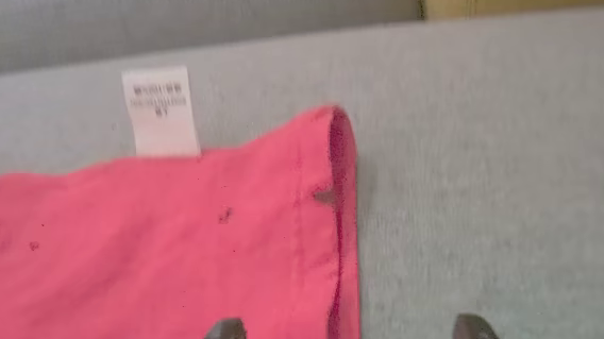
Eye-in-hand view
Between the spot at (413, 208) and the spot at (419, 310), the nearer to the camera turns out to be the spot at (419, 310).
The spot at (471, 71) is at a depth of 0.246 meters.
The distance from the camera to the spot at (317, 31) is 0.454 meters.
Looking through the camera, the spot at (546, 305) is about 0.151 meters away.
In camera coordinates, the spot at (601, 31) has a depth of 0.261 meters.
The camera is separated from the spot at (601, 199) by 0.178 meters.
